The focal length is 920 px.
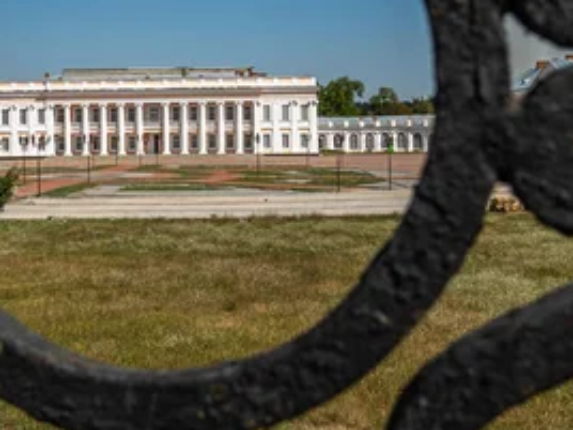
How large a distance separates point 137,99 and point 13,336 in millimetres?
75838

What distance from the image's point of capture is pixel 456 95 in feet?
3.55

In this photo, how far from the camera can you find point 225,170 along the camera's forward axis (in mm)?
51059

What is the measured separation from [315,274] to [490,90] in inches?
496

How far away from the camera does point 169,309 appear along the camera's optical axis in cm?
1098

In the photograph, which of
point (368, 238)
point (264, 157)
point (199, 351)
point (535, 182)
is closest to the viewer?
point (535, 182)

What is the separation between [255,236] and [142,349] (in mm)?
9897

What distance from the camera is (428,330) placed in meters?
9.89

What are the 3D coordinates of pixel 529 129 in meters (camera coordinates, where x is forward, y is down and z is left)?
(1.07, -0.10, -0.27)

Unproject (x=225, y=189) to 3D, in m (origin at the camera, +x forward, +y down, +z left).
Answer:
(34.28, -0.95, 2.27)

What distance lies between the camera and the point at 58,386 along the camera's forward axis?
1.15 m

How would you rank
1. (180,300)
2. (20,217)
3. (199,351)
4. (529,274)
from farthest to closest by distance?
(20,217), (529,274), (180,300), (199,351)

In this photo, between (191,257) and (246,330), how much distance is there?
235 inches

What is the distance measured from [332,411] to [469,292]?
5605mm

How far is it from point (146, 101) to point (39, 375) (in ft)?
250

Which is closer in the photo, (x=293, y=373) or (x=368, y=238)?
(x=293, y=373)

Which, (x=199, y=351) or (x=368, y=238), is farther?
(x=368, y=238)

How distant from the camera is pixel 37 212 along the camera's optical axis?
25.2 metres

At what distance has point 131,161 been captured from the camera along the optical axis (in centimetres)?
6507

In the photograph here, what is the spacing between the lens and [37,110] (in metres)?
74.9

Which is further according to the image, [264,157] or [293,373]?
[264,157]

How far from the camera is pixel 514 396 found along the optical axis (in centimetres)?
110

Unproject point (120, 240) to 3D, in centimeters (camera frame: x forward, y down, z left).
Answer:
(1822, 52, 329)
